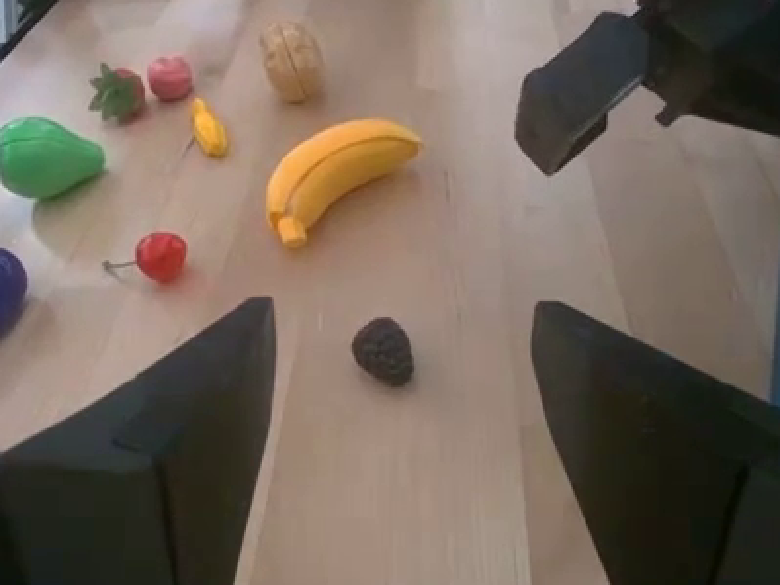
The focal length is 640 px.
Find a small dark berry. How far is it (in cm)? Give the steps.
Pixel: (380, 341)
Edge pixels: (361, 328), (410, 377)
Span in pixels = sqrt((410 - 361)**2 + (377 - 328)**2) = 69 px
Actual span ~ 2.7 cm
Distance from the camera = focal length * actual span / span in pixels = 640 * 2.7 / 69 = 25.0 cm
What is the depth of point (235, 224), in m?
0.35
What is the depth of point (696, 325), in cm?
26.0
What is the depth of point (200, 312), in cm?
31.1
